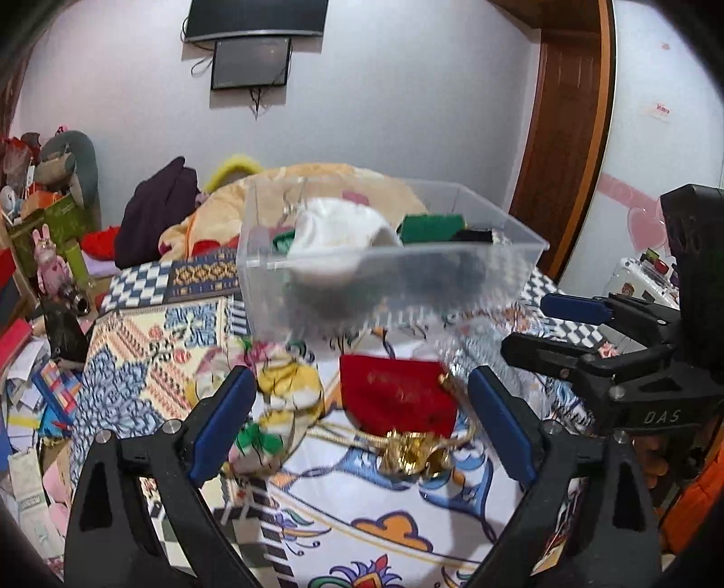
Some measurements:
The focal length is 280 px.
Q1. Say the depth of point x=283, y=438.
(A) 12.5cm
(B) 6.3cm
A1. (A) 12.5cm

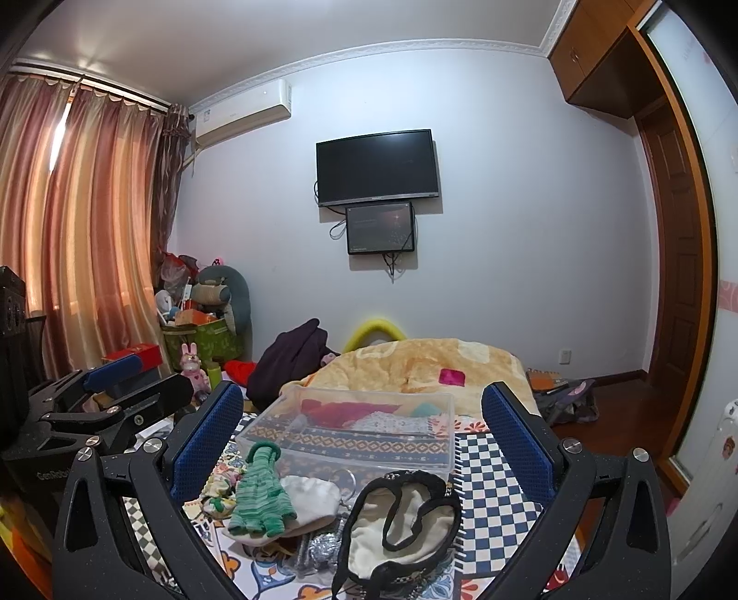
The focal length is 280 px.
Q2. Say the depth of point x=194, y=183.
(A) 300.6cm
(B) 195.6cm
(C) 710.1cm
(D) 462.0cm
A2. (B) 195.6cm

